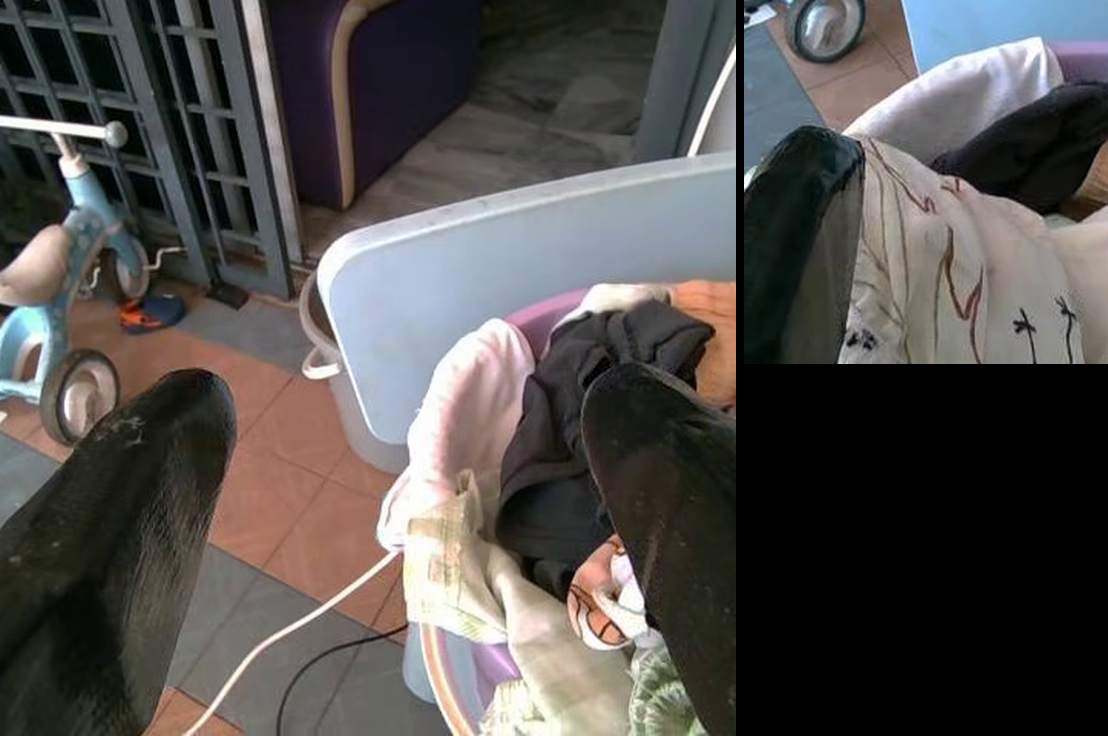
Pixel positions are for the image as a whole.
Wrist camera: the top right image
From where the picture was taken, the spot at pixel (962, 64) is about 0.347 meters away.
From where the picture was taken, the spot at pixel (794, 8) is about 1.144 meters away.
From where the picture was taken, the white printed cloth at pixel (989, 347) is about 0.175 meters away.
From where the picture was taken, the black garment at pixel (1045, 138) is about 0.268 meters away.
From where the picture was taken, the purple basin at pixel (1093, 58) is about 0.346 meters away.
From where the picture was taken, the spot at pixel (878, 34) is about 1.302 meters away.
